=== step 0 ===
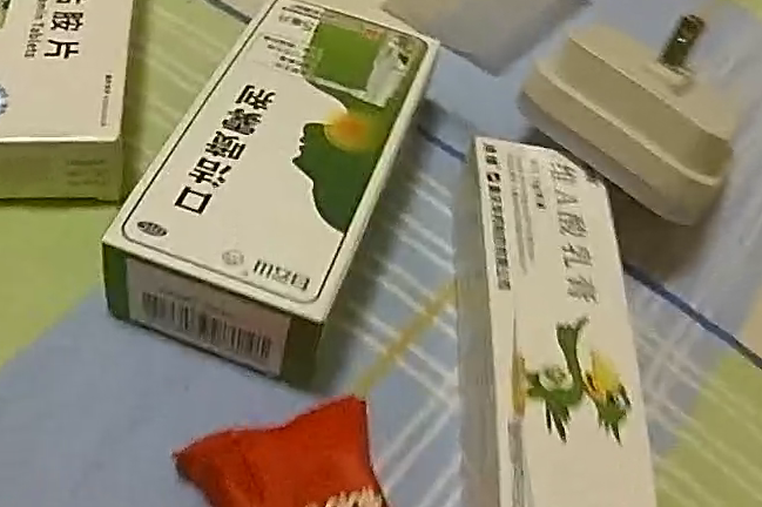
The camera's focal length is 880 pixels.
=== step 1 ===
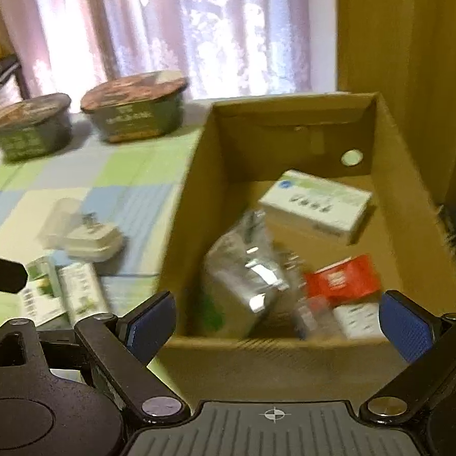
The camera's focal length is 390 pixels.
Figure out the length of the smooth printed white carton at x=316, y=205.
13.0 centimeters

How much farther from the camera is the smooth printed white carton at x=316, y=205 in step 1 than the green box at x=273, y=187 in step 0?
25.2 centimeters

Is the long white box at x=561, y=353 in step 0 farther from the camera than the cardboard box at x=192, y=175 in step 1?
No

